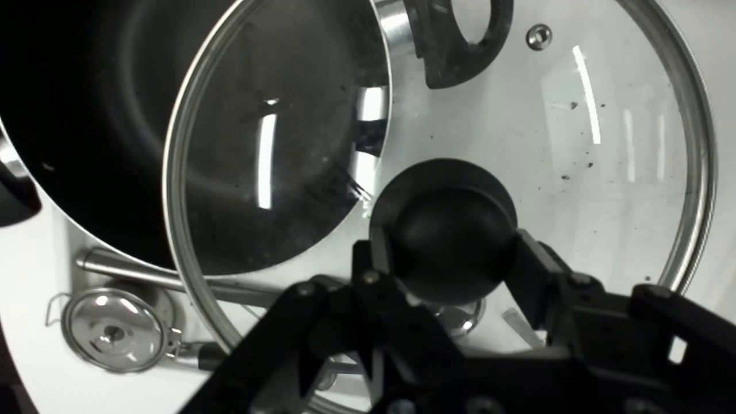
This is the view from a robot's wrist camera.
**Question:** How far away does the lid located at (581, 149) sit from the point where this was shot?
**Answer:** 37.7 cm

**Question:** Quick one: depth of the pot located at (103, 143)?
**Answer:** 36.9 cm

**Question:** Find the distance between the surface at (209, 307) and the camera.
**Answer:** 21.0 cm

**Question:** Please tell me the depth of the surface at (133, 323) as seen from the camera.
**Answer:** 44.7 cm

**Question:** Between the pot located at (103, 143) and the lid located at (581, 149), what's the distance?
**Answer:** 42.2 cm

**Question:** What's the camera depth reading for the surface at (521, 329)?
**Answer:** 45.0 cm

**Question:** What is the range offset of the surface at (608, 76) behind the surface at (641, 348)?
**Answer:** 26.1 cm

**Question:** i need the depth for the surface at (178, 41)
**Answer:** 36.3 cm

